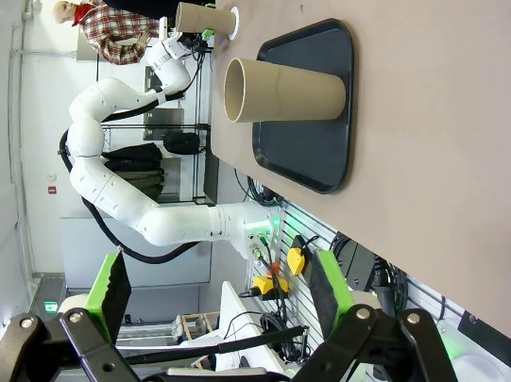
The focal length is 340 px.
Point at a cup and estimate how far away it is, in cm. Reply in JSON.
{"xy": [262, 91], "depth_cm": 40.7}
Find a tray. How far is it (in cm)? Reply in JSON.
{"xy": [306, 151], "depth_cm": 56.4}
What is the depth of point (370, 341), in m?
0.088
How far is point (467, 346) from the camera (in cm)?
33.6
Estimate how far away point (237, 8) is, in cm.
87.7
